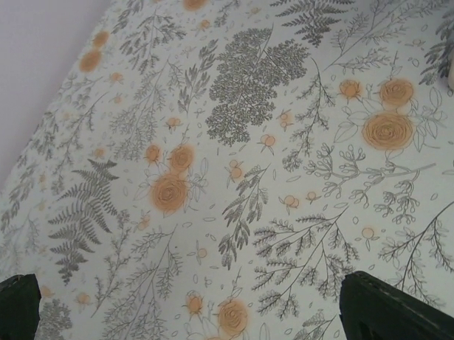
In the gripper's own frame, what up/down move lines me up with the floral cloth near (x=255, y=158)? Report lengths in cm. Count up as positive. -5.2
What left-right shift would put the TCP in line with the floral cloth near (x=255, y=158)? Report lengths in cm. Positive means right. 7.1
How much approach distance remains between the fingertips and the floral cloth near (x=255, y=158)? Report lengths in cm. 23.6
